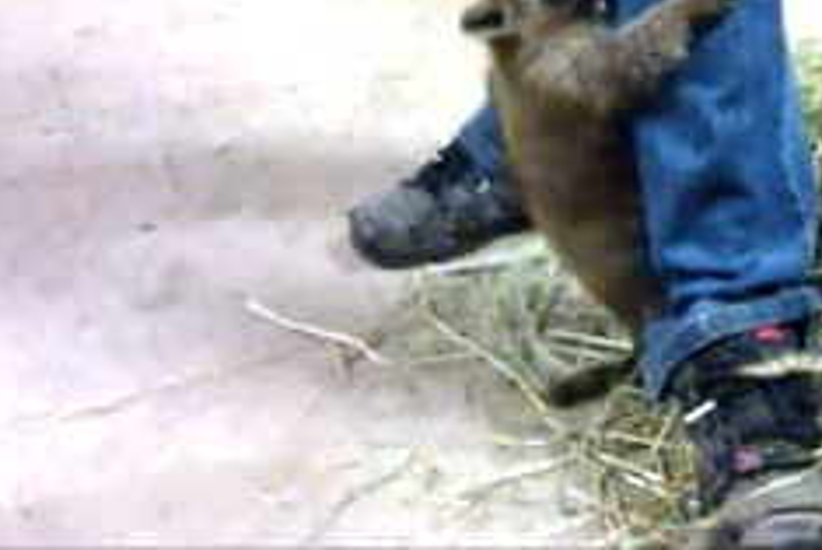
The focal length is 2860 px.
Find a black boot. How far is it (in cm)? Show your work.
Pixel: (435, 215)
Endpoints: (351, 239), (515, 190)
Span in the image = √((515 − 351)² + (239 − 190)²) = 171 px
True span ≈ 20.6 cm
Distance = focal length × true span / span in the image = 2860 × 20.6 / 171 = 344.5 cm
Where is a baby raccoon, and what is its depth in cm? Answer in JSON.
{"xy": [582, 110], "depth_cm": 294.3}
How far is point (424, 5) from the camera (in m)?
4.200
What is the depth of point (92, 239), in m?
3.521
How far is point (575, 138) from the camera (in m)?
2.963
